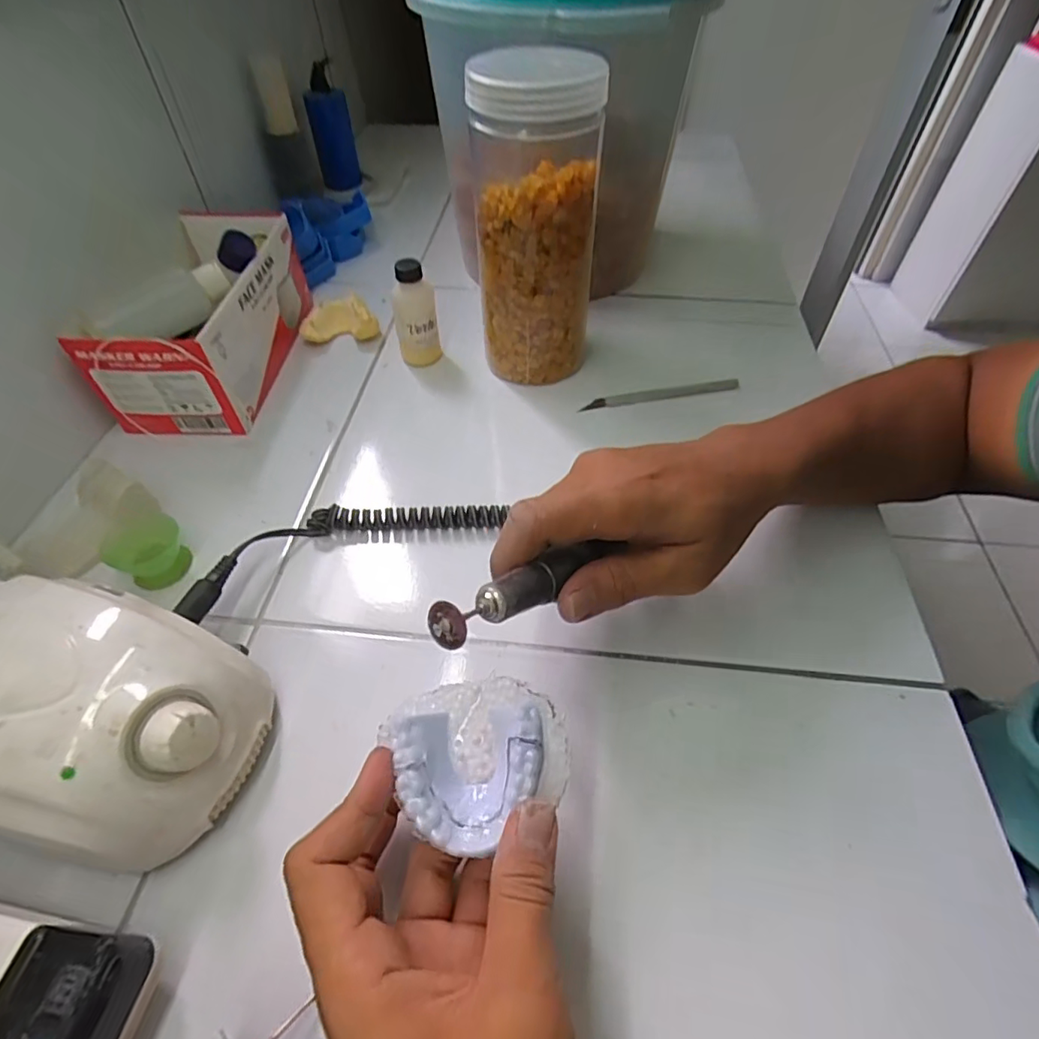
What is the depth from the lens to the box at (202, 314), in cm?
47.6
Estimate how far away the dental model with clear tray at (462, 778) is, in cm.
24.0
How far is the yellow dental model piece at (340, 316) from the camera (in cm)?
52.6
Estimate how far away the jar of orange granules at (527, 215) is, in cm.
42.5
